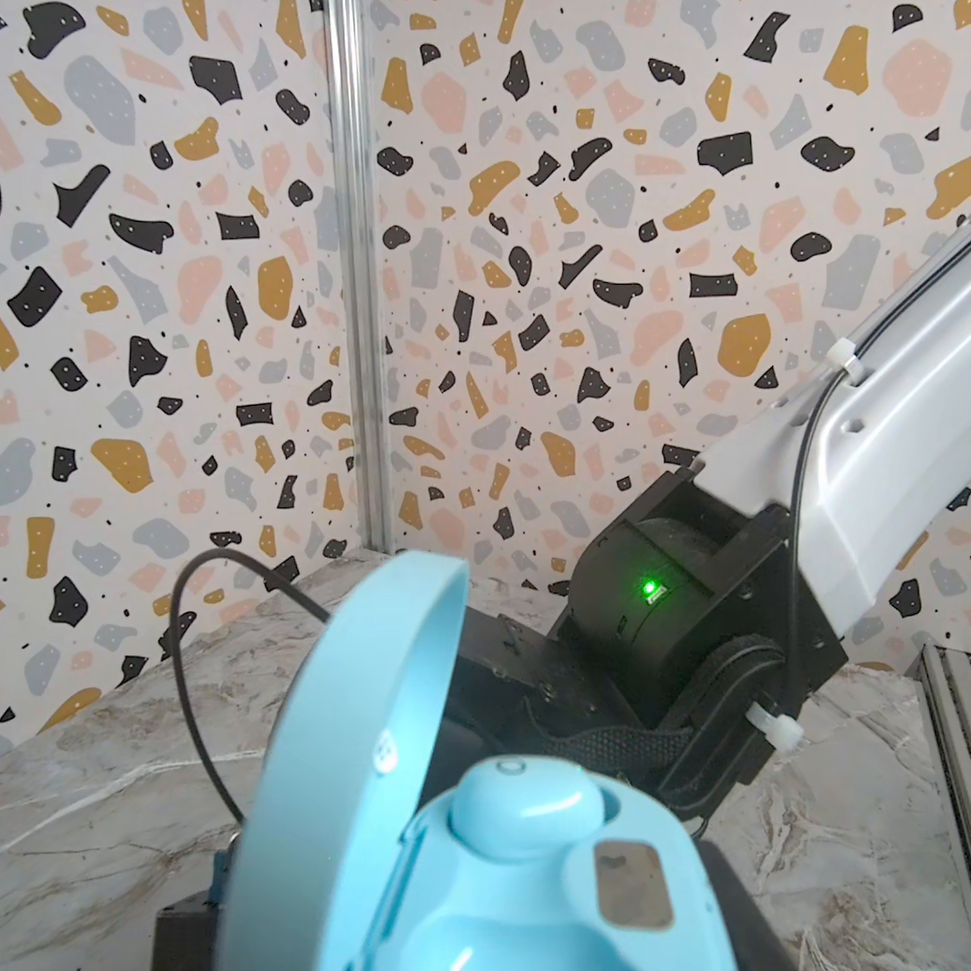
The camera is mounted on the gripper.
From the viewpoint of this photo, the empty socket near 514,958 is 6.8 cm away.
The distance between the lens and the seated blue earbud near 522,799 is 8.2 cm.
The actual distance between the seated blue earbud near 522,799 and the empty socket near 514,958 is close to 1.7 cm.
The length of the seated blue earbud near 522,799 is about 2.1 cm.
